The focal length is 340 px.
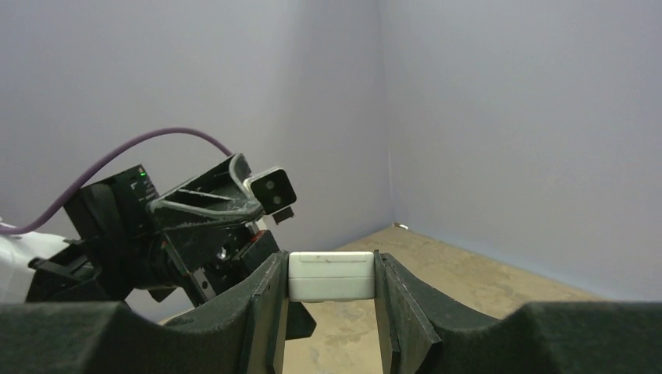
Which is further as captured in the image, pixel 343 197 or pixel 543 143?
pixel 343 197

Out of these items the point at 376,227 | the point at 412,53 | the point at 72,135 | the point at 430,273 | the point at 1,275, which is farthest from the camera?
the point at 376,227

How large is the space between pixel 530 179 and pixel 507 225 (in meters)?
0.12

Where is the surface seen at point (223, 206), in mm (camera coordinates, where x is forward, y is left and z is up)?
(225, 76, -10)

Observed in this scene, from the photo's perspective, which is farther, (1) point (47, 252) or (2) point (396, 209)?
(2) point (396, 209)

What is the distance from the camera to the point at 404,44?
0.83 meters

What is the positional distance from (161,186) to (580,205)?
2.554ft

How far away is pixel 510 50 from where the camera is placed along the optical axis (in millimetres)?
628

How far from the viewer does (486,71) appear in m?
0.68

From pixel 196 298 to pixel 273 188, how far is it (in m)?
0.14

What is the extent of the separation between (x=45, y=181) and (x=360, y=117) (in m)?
0.67

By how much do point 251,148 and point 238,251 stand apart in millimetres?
474

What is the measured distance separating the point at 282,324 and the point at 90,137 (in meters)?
0.62

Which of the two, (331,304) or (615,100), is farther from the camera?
(331,304)

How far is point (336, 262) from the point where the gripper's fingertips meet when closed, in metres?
0.01

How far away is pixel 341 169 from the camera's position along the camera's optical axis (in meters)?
0.90

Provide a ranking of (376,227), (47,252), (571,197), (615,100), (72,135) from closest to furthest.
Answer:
(47,252), (615,100), (72,135), (571,197), (376,227)

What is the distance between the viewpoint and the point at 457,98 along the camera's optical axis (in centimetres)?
74.8

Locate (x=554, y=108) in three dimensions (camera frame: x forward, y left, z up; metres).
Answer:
(0.593, -0.384, 0.147)

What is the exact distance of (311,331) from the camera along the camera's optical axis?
234 millimetres

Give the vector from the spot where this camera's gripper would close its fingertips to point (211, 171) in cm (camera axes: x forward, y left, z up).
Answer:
(12.9, 10.2, 4.3)

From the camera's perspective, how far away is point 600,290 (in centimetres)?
60.7

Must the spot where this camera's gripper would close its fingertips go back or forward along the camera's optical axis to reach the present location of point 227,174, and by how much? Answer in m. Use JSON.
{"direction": "forward", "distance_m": 0.126}

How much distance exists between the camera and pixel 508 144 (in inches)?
26.80

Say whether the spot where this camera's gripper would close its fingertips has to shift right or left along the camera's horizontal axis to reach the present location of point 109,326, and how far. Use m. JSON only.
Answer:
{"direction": "left", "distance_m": 0.023}

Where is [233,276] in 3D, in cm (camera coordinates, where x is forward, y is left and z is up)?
(30.2, 9.2, -7.5)

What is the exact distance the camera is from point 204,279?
0.27m
